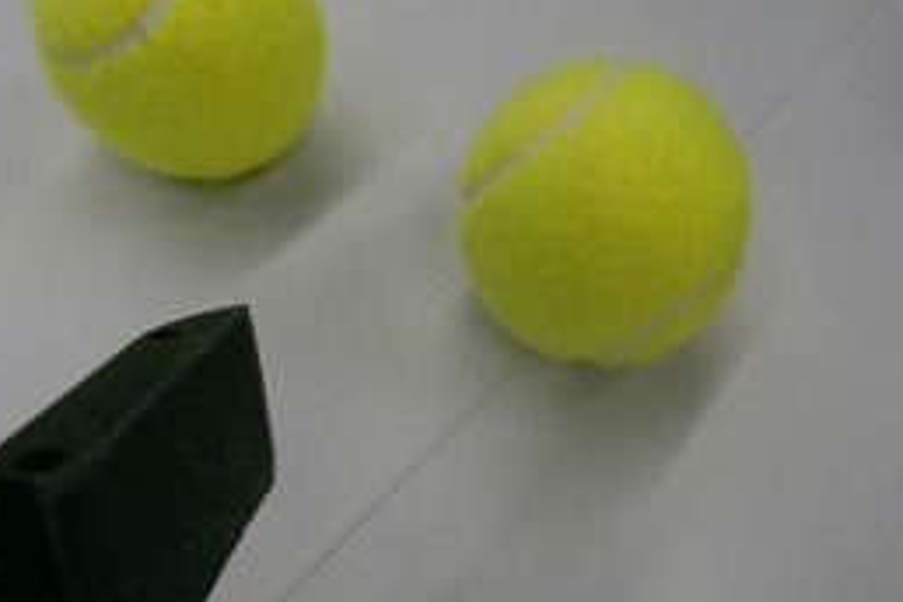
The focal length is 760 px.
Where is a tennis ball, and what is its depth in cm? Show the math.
Position in the image: (607, 173)
Opposite edges: (588, 362), (620, 69)
Apparent size = sqrt((620 - 588)^2 + (362 - 69)^2) = 295 px
True size: about 5.9 cm
Depth = focal length * true size / apparent size = 760 * 5.9 / 295 = 15.2 cm
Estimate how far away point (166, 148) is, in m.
0.179
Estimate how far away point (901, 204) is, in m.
0.237
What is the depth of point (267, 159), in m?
0.200
